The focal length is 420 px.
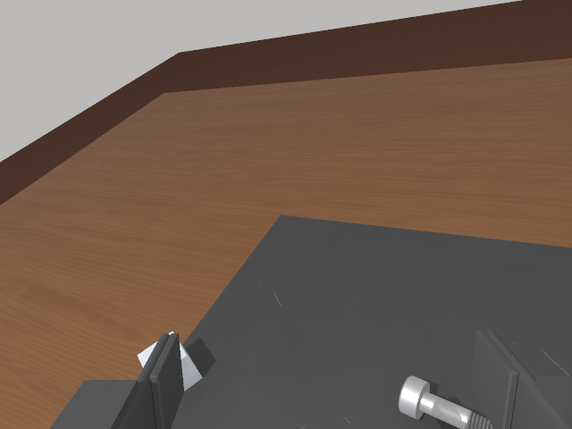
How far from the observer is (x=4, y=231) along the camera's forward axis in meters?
0.847

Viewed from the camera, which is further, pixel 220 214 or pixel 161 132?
pixel 161 132

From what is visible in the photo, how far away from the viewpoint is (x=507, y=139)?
2.065ft

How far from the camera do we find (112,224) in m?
0.749

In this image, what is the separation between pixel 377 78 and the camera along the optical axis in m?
0.955

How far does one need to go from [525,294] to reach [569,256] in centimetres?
7.0

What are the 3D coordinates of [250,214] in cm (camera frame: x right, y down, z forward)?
(-5.5, -0.1, 65.7)

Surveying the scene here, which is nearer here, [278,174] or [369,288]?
[369,288]

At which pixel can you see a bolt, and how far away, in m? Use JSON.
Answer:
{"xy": [436, 407], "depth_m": 0.330}

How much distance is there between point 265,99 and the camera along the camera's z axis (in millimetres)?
1039

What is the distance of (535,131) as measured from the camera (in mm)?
626

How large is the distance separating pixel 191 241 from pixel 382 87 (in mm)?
540

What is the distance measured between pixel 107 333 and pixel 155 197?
31.3cm

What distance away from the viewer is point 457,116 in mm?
723

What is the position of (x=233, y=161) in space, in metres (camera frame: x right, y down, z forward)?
(-0.101, -0.103, 0.818)

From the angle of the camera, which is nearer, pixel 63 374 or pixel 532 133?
pixel 63 374

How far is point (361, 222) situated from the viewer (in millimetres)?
568

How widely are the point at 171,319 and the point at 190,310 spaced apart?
0.026 meters
